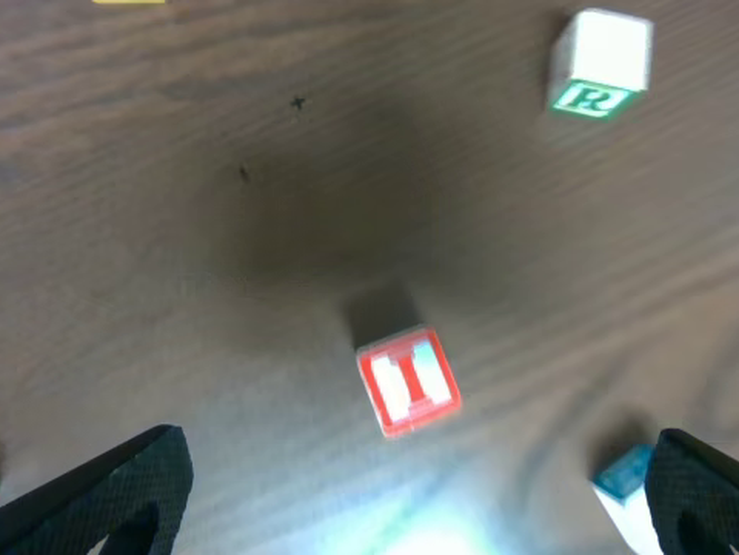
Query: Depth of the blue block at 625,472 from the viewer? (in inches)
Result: 7.9 in.
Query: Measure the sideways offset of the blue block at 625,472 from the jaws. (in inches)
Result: 3.4 in right.
